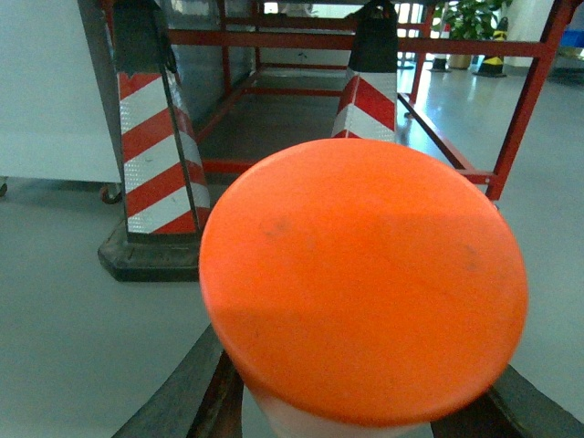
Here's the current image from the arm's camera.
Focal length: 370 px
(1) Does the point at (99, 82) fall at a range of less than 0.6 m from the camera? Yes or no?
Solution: no
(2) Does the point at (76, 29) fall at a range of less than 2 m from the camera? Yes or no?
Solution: yes
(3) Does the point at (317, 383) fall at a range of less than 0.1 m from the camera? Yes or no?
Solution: yes
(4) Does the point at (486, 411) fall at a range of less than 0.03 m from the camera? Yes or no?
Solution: no
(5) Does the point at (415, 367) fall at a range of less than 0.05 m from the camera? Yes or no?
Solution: no
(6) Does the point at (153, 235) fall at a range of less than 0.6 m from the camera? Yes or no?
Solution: no
